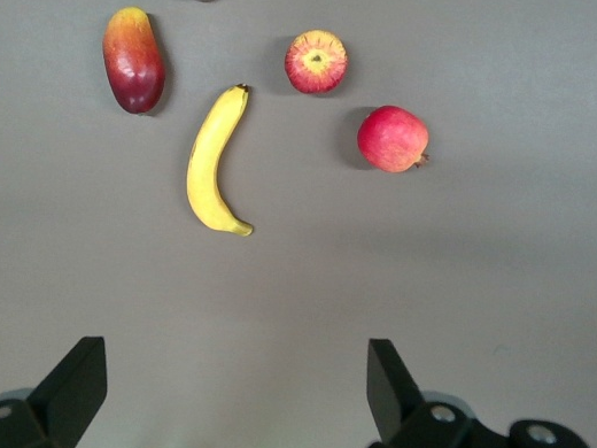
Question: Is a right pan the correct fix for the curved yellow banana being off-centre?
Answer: no

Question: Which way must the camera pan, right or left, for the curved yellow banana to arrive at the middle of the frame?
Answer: left

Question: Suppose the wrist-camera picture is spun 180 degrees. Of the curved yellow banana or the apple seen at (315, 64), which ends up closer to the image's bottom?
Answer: the apple

